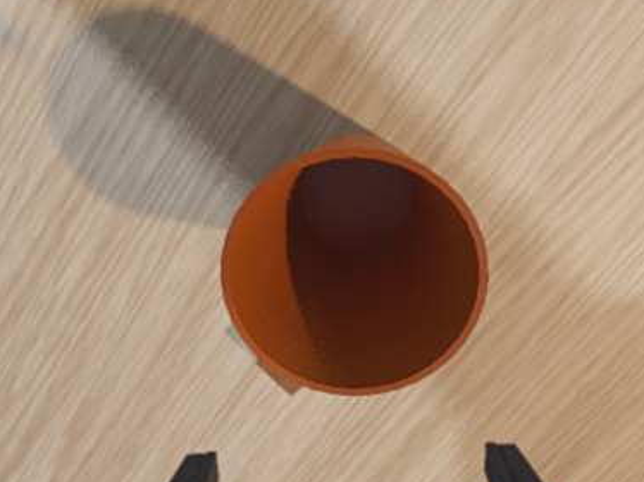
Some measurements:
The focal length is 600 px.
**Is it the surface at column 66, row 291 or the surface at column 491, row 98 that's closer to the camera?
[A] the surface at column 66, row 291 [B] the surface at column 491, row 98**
B

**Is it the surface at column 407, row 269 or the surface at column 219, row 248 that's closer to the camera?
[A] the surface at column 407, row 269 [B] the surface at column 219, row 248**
A

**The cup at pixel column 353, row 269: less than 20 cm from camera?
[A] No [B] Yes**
A

